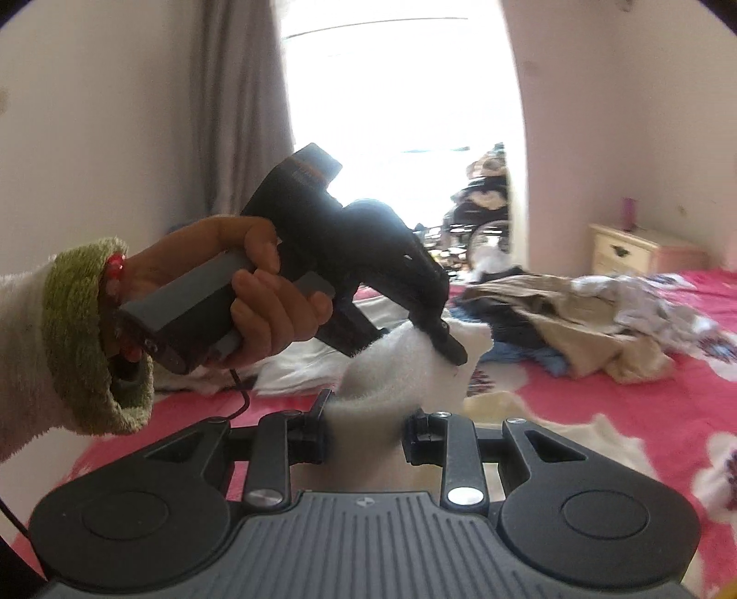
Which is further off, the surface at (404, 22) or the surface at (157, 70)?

the surface at (404, 22)

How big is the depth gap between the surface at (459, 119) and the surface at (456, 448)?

282 centimeters

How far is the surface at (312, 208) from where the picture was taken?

21 centimeters

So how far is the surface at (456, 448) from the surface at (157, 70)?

204 centimeters

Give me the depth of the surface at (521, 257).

182 centimeters

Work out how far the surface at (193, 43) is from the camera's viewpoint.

131 centimeters

